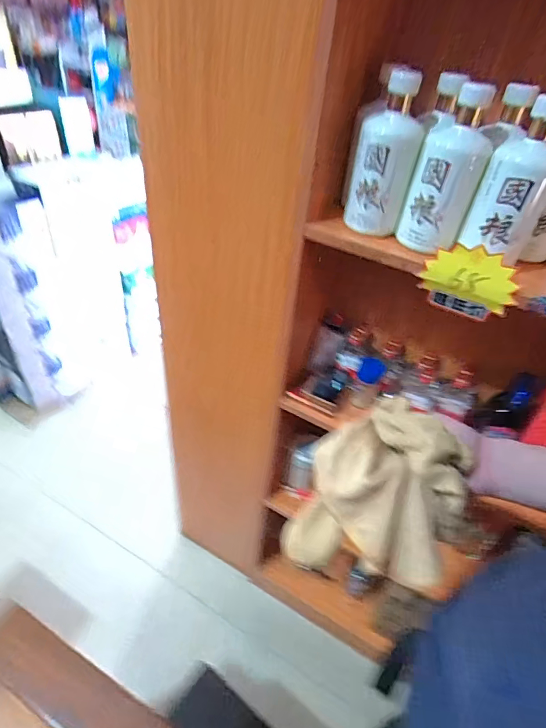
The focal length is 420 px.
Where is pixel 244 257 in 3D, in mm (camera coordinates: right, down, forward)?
(-63, -237, 936)

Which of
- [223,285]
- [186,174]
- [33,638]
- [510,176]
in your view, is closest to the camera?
[510,176]

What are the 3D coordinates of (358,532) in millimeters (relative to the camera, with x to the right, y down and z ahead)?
(88, 173, 430)

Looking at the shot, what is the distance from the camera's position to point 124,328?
215.0 centimetres

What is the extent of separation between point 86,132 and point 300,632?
2327 millimetres

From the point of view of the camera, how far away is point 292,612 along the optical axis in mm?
1450

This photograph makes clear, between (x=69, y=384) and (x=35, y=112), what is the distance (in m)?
1.179

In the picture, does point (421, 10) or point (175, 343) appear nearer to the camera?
point (421, 10)

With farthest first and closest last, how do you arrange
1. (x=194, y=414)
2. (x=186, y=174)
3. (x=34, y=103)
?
(x=34, y=103) → (x=194, y=414) → (x=186, y=174)

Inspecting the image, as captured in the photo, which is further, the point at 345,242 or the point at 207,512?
the point at 207,512

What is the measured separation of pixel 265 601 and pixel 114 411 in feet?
3.978

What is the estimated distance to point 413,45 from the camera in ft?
2.244

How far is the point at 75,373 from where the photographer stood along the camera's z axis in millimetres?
2008

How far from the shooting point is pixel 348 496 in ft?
1.385

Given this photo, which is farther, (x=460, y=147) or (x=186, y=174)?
(x=186, y=174)

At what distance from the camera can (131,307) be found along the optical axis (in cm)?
212.4

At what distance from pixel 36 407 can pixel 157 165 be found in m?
1.622

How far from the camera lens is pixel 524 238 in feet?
1.797

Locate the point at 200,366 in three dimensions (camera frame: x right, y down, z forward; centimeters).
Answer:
(-20.6, 0.6, 119.8)

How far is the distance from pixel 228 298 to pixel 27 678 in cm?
78.7

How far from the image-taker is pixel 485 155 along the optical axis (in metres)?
0.519

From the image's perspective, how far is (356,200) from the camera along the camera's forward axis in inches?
23.21

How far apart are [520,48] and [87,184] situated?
1625 mm
